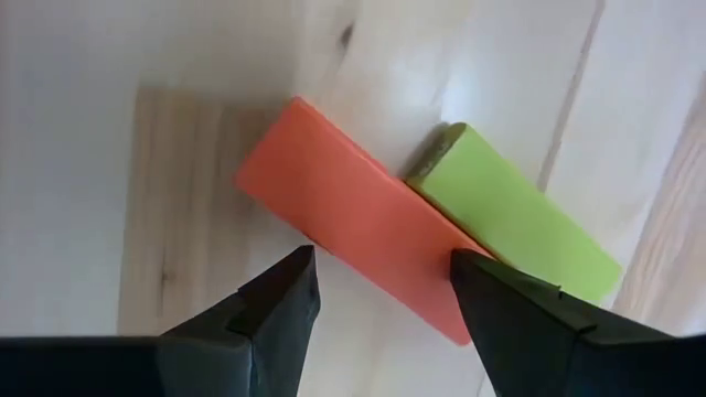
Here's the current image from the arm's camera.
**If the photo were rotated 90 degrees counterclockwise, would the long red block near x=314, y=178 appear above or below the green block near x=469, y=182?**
Below.

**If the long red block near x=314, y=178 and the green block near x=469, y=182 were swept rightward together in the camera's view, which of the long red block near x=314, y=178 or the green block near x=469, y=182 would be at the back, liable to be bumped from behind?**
The long red block.

